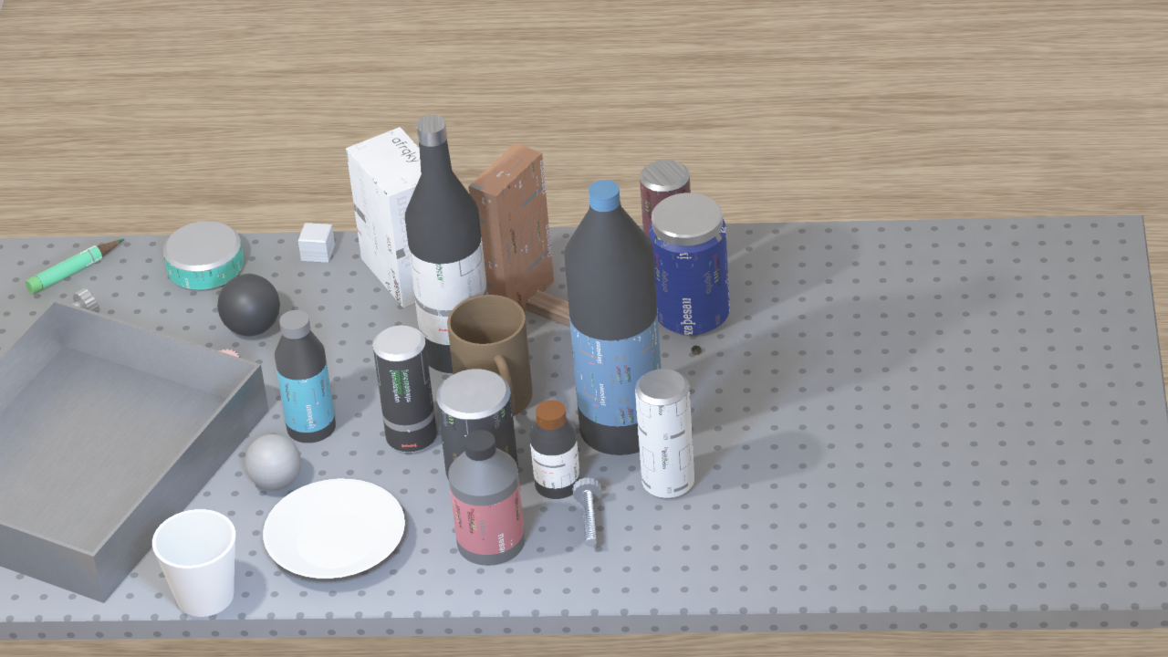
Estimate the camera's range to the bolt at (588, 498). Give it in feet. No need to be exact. Approx. 11 feet
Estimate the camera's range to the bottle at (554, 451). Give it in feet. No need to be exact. Approx. 11 feet
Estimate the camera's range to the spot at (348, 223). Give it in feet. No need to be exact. Approx. 16 feet
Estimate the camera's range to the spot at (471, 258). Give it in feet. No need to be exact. Approx. 11 feet
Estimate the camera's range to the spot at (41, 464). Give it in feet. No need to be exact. Approx. 11 feet
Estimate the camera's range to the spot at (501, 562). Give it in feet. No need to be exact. Approx. 11 feet
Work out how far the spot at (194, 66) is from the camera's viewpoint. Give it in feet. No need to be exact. Approx. 17 feet
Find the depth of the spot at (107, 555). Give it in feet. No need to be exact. Approx. 11 feet
